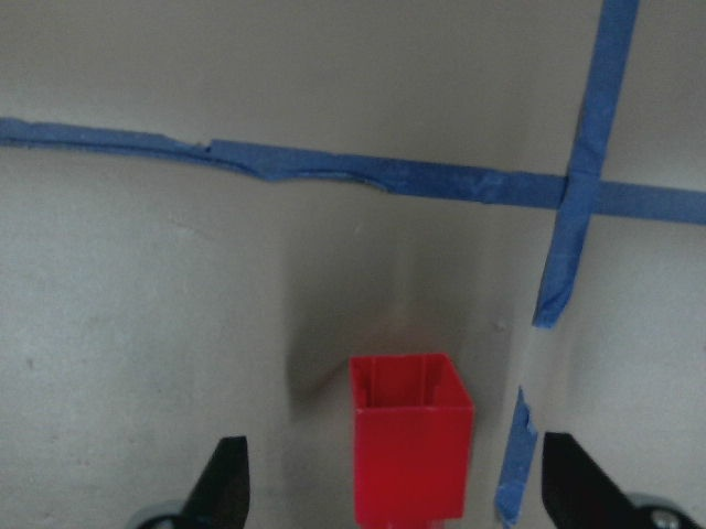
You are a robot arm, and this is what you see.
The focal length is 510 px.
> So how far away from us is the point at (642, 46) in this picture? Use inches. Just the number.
5.5
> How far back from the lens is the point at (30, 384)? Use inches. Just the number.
6.2
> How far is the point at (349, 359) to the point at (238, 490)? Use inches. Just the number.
1.9
